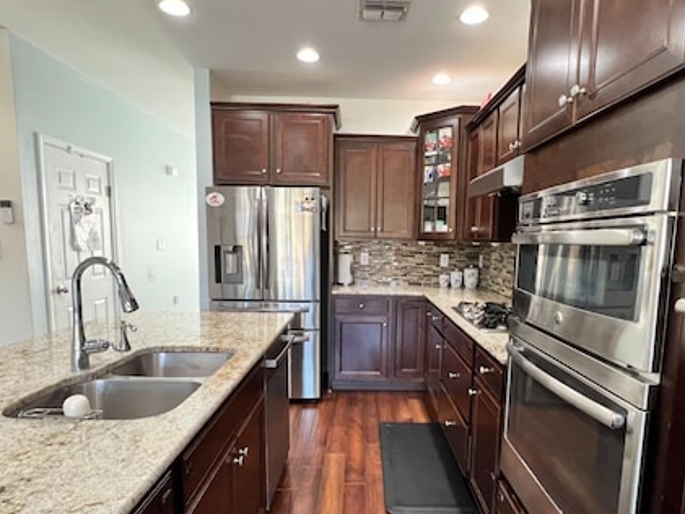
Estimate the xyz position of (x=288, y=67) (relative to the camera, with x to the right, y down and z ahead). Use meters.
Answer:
(-0.41, -1.48, 3.58)

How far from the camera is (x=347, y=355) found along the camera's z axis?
148 inches

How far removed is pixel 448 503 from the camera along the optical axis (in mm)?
2104

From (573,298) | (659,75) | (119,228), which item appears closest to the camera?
(659,75)

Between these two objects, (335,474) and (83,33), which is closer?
(335,474)

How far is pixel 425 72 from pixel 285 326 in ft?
8.02

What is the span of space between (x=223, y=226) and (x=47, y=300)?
1.44 m

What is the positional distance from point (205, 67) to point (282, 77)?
603mm

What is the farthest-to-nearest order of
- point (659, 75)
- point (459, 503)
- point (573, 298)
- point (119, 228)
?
point (119, 228) → point (459, 503) → point (573, 298) → point (659, 75)

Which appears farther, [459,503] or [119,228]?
[119,228]

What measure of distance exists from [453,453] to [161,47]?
11.4ft

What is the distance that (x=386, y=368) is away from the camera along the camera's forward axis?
373cm

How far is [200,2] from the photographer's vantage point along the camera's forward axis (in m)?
2.68

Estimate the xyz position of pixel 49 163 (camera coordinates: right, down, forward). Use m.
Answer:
(-2.24, -0.69, 3.54)

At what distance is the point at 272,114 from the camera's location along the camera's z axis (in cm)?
369

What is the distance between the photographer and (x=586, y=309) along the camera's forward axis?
1.10 m

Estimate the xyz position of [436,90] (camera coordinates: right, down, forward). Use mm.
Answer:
(868, -1475, 3964)

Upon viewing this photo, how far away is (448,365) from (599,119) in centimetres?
184

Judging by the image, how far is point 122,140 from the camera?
4766 millimetres

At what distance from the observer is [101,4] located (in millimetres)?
2794

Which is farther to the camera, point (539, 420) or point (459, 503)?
point (459, 503)

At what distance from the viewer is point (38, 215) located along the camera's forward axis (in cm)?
341

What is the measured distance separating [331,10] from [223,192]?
1.56 m
